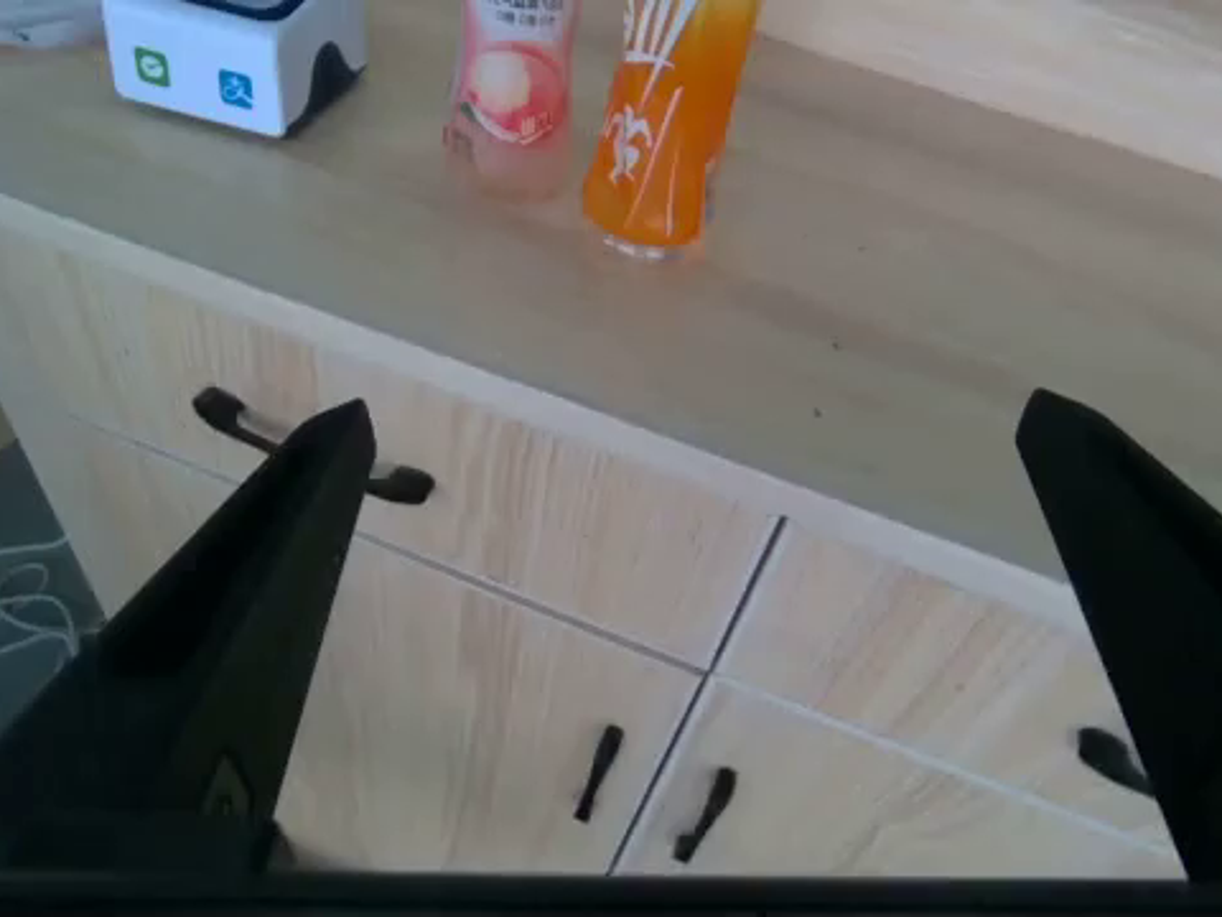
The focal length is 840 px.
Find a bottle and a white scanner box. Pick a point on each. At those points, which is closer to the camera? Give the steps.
Bottle: pixel (653, 156), depth ≈ 37.4 cm
White scanner box: pixel (245, 64), depth ≈ 41.5 cm
Comparison: 37.4 < 41.5
Answer: bottle
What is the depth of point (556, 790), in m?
0.66
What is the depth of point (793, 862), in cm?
61.9
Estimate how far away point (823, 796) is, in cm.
53.9
